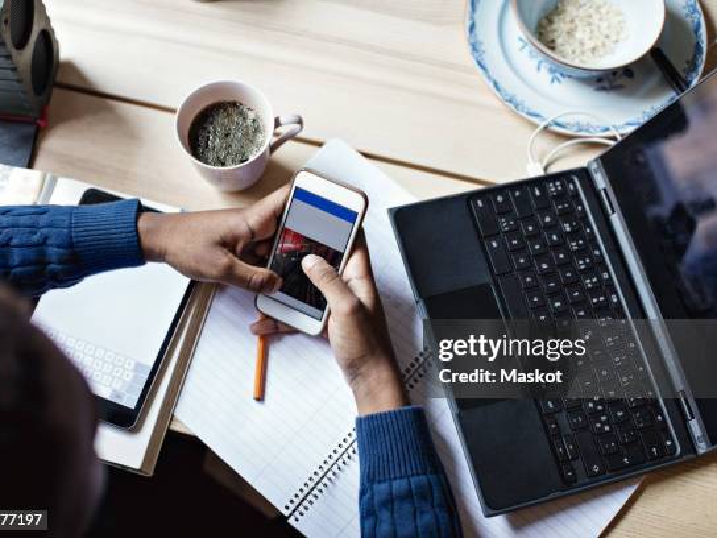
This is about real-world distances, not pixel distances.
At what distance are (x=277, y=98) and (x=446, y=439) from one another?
1.44 feet

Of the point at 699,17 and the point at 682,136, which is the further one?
the point at 699,17

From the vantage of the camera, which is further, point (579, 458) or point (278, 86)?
point (278, 86)

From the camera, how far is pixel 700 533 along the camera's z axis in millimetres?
672

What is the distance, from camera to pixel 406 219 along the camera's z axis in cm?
73

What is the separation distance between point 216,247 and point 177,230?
0.16ft

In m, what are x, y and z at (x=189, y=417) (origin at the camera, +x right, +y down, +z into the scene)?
(-0.18, 0.16, 0.68)

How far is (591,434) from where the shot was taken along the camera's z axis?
664 millimetres

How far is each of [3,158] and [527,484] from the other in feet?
2.24

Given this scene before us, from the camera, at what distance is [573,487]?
0.65 m

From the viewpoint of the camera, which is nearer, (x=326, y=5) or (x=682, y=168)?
(x=682, y=168)

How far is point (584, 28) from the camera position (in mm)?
773

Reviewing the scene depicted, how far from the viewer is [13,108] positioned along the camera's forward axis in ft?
2.41

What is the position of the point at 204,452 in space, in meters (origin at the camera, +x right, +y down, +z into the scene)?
(-0.23, 0.28, 0.98)

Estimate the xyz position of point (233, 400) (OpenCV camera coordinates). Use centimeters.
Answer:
(-13, 14, 69)

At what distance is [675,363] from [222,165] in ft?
1.71

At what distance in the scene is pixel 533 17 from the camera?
769 millimetres

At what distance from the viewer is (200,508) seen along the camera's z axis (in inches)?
38.3

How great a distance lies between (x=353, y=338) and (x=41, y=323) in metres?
0.34

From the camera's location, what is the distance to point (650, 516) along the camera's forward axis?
677 millimetres

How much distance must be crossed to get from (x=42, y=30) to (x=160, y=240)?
0.92ft
